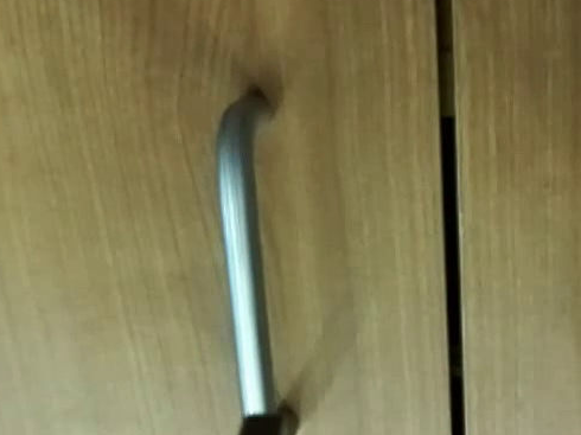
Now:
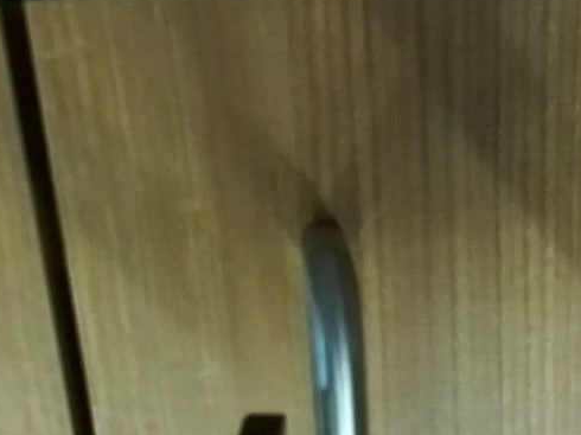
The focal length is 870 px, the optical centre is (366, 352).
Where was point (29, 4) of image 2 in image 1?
out of view
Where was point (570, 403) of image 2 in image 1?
out of view
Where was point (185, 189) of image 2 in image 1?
[550, 40]
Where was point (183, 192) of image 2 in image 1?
[548, 43]
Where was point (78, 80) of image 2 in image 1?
out of view
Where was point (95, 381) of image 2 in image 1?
[464, 193]
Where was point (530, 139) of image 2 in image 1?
out of view
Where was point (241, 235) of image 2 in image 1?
out of view
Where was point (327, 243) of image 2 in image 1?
out of view
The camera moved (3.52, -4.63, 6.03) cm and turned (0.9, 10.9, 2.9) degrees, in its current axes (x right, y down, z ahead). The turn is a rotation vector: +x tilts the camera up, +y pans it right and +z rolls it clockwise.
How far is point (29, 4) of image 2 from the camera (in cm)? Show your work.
Match in image 1: out of view, so can't triangulate
Estimated depth ≈ 15.8 cm
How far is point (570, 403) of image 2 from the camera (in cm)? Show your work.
Match in image 1: out of view, so can't triangulate
Estimated depth ≈ 19.3 cm
